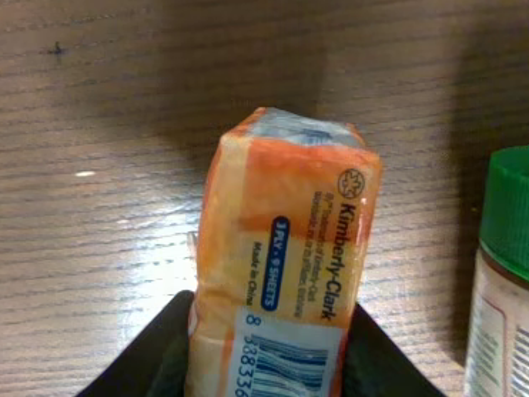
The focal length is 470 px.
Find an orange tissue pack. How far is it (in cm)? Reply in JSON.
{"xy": [293, 182], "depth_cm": 7.1}
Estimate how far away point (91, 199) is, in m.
0.135
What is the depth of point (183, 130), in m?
0.132
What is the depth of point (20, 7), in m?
0.124
